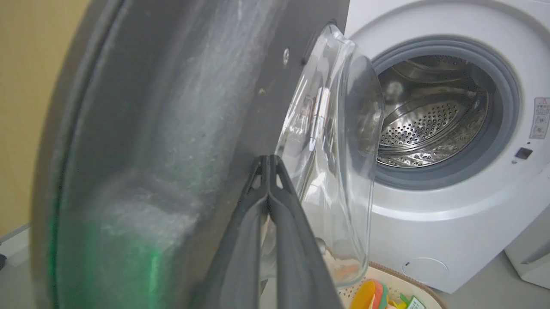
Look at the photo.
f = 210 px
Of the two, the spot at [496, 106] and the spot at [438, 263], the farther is the spot at [438, 263].
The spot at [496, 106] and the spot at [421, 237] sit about 35.2 cm from each other.
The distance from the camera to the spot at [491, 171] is 42.1 cm.
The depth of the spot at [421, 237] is 52.9 cm.
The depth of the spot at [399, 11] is 36.8 cm.
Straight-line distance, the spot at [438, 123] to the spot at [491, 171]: 32.6 cm.
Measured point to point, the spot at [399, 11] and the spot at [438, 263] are 63.2 cm apart.
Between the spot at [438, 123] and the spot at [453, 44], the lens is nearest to the spot at [453, 44].
